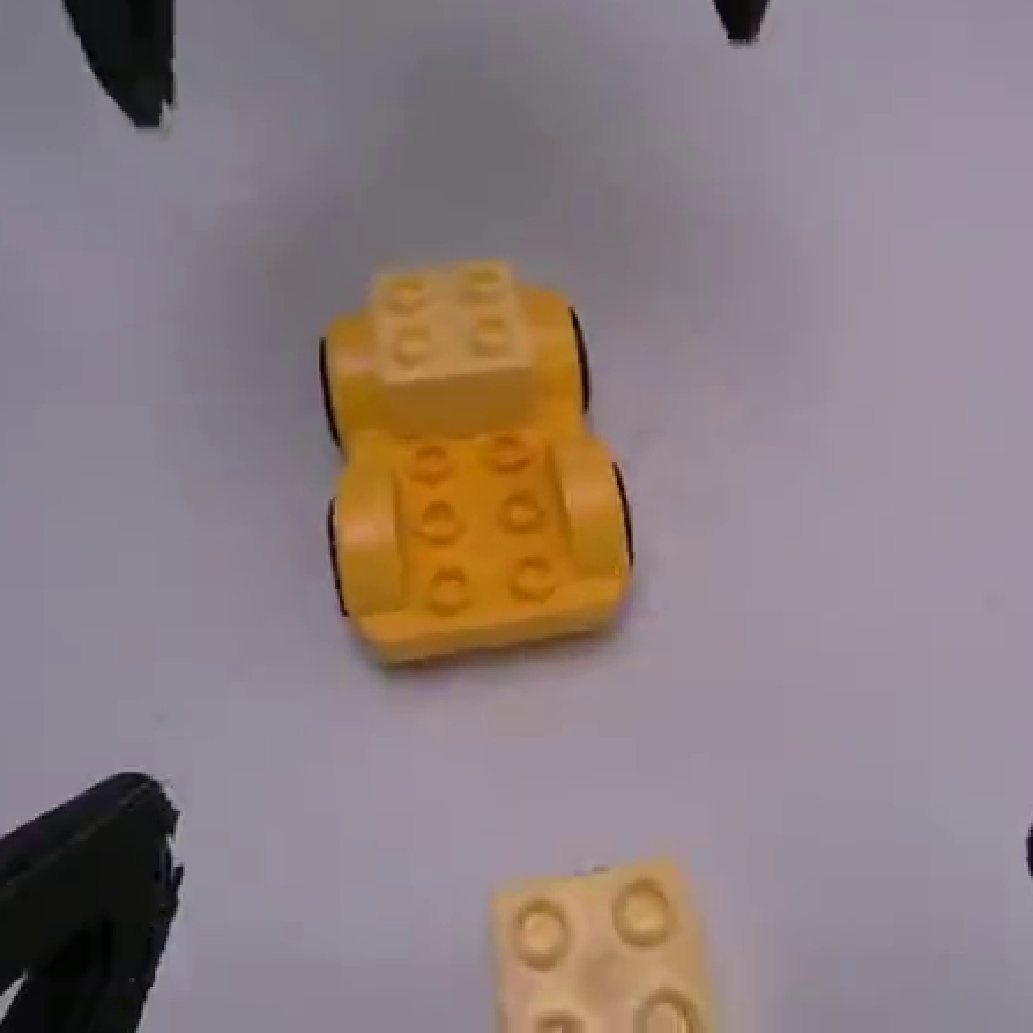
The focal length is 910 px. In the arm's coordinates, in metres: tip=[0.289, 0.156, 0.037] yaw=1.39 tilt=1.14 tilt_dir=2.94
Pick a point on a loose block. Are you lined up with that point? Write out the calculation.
Loose block: pixel (604, 950)
Where the gripper would land, going straight down: (591, 945)
Error right in the image ≈ 0.001 m
Error up in the image ≈ -0.001 m
Image right, in the arm's axes = (cos(yaw), sin(yaw)) = (cos(1.39), sin(1.39)) = (0.180, 0.984)
Image up, in the arm's axes = (-sin(yaw), cos(yaw)) = (-0.984, 0.180)
Move = error right * image right + error up * image up = 0.001 * (0.180, 0.984) + (-0.001) * (-0.984, 0.180) = (0.001, 0.001) m
Goal = tip + move = (0.289, 0.156) + (0.001, 0.001) = (0.290, 0.157) m
Distance to move = sqrt(0.001^2 + 0.001^2) = 0.001 m
Lined up (within 0.02 m)? 0.001 < 0.02, so yes
